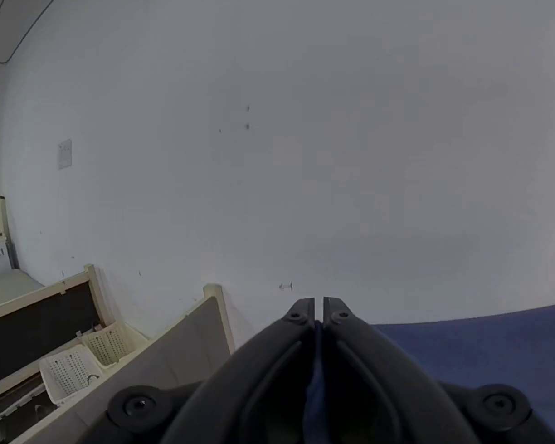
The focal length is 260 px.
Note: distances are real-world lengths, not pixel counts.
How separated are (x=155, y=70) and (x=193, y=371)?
3.678ft

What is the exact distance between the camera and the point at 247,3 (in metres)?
0.705

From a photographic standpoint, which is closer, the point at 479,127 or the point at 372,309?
the point at 479,127

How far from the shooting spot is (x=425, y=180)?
0.644 m

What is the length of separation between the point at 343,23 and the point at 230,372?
87.8 cm

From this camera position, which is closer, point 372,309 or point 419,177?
point 419,177

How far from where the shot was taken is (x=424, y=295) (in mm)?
711

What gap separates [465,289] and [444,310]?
0.335 ft

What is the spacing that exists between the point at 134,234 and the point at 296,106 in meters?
0.890

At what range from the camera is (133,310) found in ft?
3.990

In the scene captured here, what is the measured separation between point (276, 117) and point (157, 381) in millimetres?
840

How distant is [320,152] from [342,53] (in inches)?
12.42

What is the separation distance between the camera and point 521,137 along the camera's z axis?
502 mm

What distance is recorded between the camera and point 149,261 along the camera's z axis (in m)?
1.074

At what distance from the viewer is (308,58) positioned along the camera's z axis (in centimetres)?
68.3

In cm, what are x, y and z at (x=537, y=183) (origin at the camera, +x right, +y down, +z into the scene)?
(79.1, -9.7, 50.9)

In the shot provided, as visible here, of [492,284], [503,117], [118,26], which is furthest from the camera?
[118,26]

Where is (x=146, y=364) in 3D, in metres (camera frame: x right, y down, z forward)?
(-0.351, 0.373, 0.567)

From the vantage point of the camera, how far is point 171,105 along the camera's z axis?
886 millimetres

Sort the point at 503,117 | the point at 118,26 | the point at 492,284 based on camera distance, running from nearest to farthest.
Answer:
the point at 503,117
the point at 492,284
the point at 118,26

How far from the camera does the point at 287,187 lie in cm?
79.0

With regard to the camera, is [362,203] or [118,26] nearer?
[362,203]

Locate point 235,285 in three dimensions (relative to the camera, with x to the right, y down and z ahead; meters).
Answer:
(-0.159, 0.235, 0.935)
